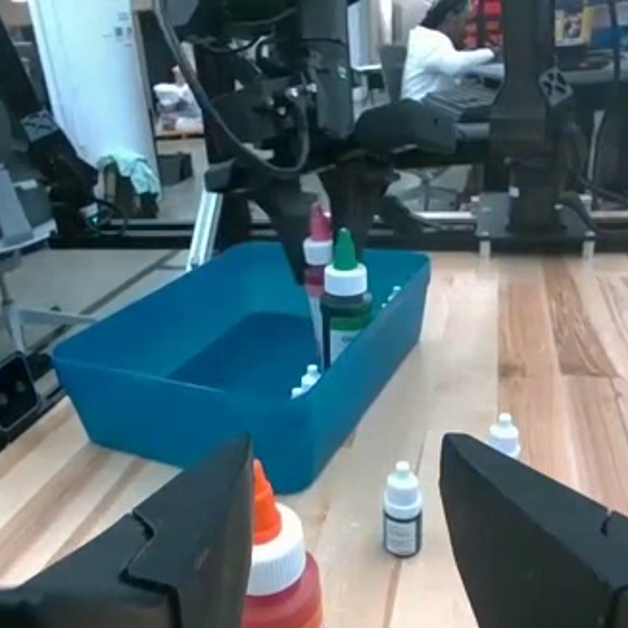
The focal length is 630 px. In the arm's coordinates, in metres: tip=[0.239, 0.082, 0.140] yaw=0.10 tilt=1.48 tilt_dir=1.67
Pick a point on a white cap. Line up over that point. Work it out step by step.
White cap: at (404, 496)
Going straight down, the gripper lands: below the picture
Error right in the picture ≈ 0.041 m
Error up in the picture ≈ 0.148 m
Picture right, in the arm's axes = (cos(yaw), sin(yaw)) = (cos(0.10), sin(0.10)) = (0.995, 0.100)
Picture up, in the arm's axes = (-sin(yaw), cos(yaw)) = (-0.100, 0.995)
Move = error right × picture right + error up × picture up = 0.041 × (0.995, 0.100) + 0.148 × (-0.100, 0.995) = (0.026, 0.151) m
Goal = tip + move = (0.239, 0.082) + (0.026, 0.151) = (0.265, 0.233) m
Length of the move = √(0.026² + 0.151²) = 0.153 m
Lined up before moving (within 0.02 m)? 0.153 ≥ 0.02, so no
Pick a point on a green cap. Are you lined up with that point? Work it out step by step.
Green cap: at (344, 248)
Going straight down, the gripper lands: below the picture
Error right in the picture ≈ 0.025 m
Error up in the picture ≈ 0.297 m
Picture right, in the arm's axes = (cos(yaw), sin(yaw)) = (cos(0.10), sin(0.10)) = (0.995, 0.100)
Picture up, in the arm's axes = (-sin(yaw), cos(yaw)) = (-0.100, 0.995)
Move = error right × picture right + error up × picture up = 0.025 × (0.995, 0.100) + 0.297 × (-0.100, 0.995) = (-0.005, 0.298) m
Goal = tip + move = (0.239, 0.082) + (-0.005, 0.298) = (0.234, 0.380) m
Length of the move = √((-0.005)² + 0.298²) = 0.298 m
Lined up (within 0.02 m)? 0.298 ≥ 0.02, so no
